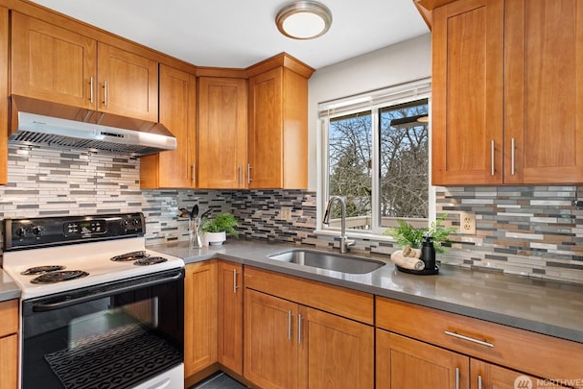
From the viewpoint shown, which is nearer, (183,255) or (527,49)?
(527,49)

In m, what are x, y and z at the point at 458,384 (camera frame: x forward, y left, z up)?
(1.13, -0.64, -0.73)

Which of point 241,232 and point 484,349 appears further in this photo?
point 241,232

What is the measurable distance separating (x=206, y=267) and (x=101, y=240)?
2.40 feet

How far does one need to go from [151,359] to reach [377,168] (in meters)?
1.86

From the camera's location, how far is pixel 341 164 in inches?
93.3

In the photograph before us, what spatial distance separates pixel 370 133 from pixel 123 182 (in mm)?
1877

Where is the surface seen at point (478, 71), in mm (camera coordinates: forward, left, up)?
(1342, -856, 560)

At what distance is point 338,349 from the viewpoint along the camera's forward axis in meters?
1.50

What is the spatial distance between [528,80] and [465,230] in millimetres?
811

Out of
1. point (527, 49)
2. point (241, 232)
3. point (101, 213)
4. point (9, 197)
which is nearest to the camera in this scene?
point (527, 49)

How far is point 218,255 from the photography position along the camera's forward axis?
208 cm

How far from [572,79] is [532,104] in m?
0.14

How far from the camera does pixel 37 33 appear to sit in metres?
1.63

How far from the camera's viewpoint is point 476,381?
110cm

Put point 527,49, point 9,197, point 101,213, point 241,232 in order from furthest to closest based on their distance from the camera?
1. point 241,232
2. point 101,213
3. point 9,197
4. point 527,49

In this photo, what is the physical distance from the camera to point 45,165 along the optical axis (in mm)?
1873

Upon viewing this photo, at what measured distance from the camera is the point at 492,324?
107 cm

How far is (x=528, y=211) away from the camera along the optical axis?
1.48 meters

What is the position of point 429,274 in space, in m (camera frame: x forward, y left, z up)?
(1.52, -0.71, -0.41)

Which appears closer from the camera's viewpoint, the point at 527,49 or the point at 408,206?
the point at 527,49

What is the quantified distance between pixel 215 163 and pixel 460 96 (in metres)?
1.75

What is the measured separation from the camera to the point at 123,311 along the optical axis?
1587mm
